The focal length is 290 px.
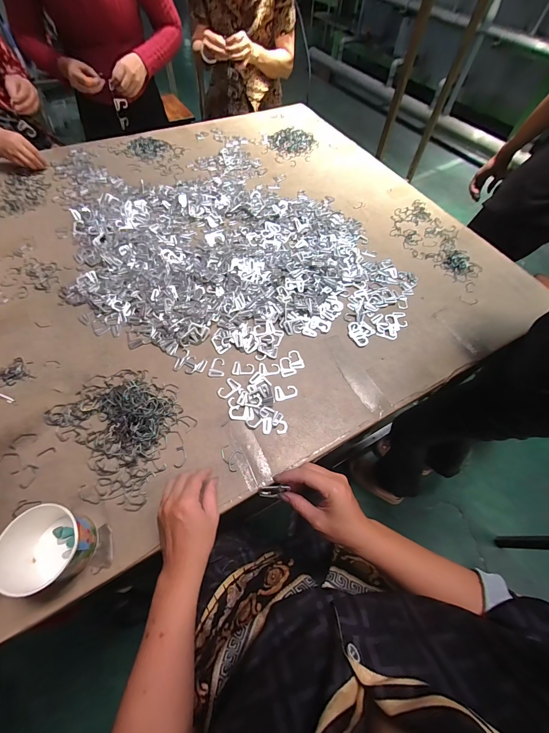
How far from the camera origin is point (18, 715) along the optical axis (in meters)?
0.87

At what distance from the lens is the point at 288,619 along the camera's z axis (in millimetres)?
331

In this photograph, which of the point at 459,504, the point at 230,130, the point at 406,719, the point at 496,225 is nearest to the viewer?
the point at 406,719

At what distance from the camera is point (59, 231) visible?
75.6 centimetres

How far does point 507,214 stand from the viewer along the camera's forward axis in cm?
85.3

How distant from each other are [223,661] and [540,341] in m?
0.75

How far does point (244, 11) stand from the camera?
1.12 metres

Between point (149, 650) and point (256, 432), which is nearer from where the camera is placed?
point (149, 650)

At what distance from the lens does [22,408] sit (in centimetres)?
50.7

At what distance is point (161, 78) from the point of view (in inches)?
70.26

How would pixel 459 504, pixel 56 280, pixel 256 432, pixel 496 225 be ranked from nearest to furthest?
pixel 256 432
pixel 56 280
pixel 496 225
pixel 459 504

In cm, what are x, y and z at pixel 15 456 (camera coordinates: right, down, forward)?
(-41.7, 14.5, 47.3)

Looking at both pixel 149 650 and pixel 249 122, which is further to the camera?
pixel 249 122

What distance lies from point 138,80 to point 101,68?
0.14 meters

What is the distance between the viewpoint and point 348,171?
3.125 ft

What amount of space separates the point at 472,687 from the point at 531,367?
2.039 feet

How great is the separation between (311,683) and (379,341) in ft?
1.72

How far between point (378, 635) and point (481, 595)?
146 mm

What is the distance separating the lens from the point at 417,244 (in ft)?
2.59

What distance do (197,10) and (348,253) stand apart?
131.8 centimetres

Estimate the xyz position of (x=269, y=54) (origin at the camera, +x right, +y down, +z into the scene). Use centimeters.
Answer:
(-1.9, -118.2, 111.8)

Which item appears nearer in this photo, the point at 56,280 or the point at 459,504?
the point at 56,280

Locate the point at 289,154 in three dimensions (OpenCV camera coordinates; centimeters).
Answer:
(5.2, -72.1, 100.1)
